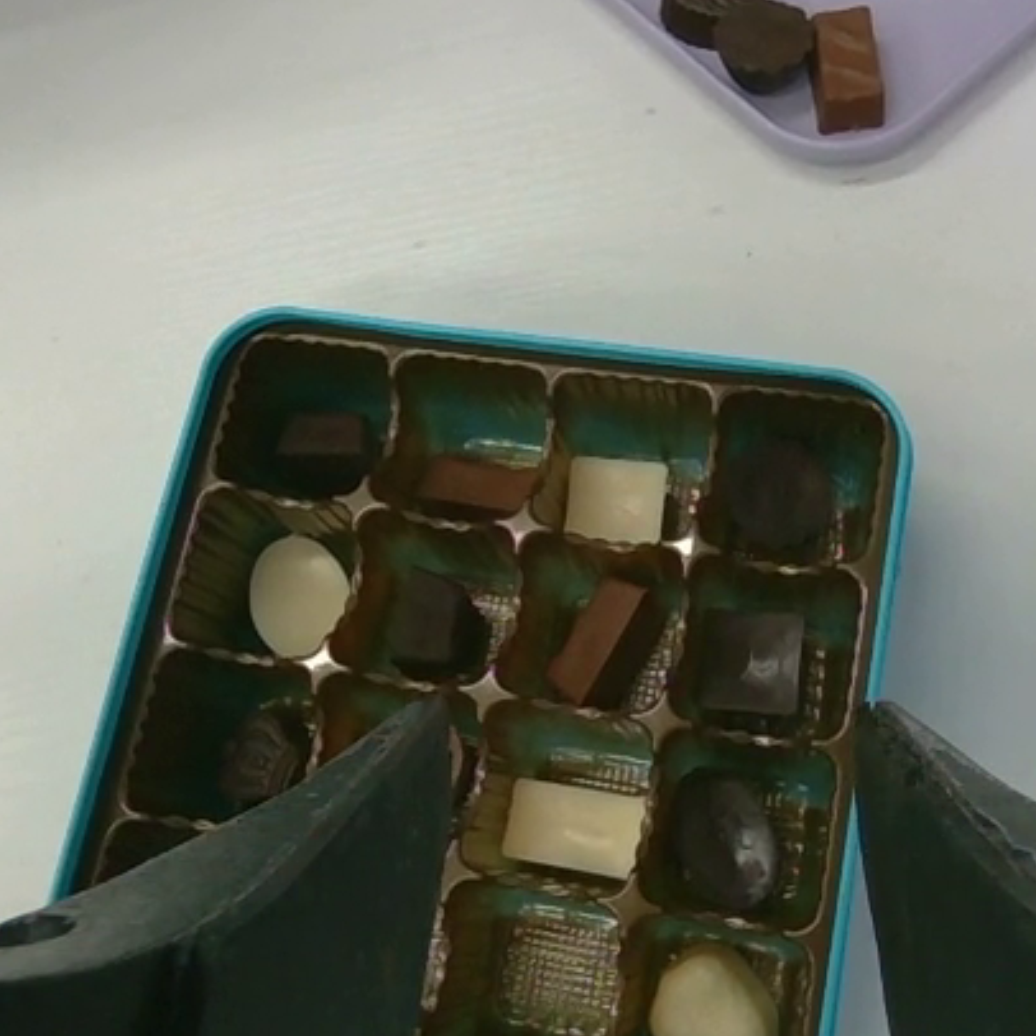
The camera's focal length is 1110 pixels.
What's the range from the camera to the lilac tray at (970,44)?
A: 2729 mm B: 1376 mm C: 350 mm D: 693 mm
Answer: C
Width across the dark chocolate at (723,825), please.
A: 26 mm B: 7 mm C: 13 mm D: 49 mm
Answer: A
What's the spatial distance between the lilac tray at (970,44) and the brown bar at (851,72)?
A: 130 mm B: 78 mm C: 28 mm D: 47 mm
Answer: D
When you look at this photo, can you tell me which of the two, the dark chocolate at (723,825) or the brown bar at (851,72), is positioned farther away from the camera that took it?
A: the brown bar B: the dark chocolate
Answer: A
